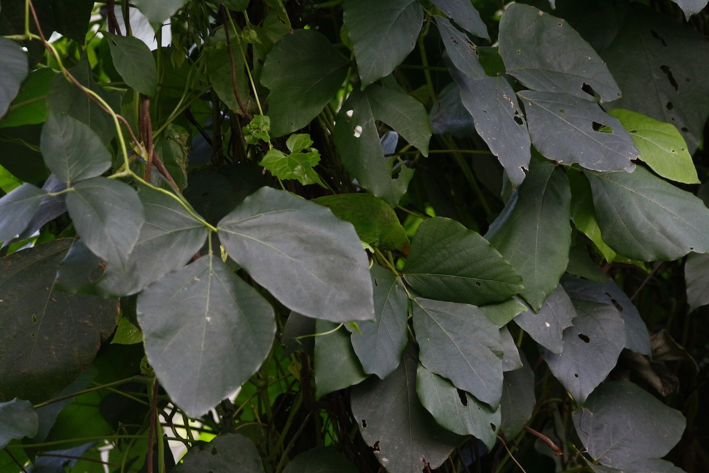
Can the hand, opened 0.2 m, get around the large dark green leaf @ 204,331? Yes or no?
yes
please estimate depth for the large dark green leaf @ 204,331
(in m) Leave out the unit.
0.721
